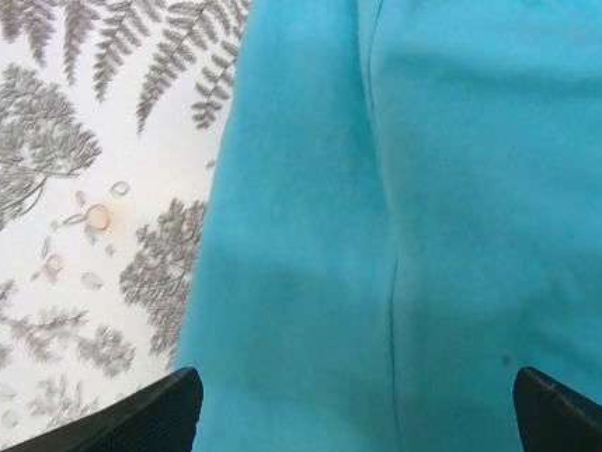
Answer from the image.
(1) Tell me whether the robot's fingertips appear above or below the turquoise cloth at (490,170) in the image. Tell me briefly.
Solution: The robot's fingertips appear below the turquoise cloth at (490,170) in the image.
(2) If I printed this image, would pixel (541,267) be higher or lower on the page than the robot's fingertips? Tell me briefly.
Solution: Pixel (541,267) is higher in the image.
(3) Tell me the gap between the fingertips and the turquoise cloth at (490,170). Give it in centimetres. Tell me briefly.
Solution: My estimate: 7.0 centimeters.
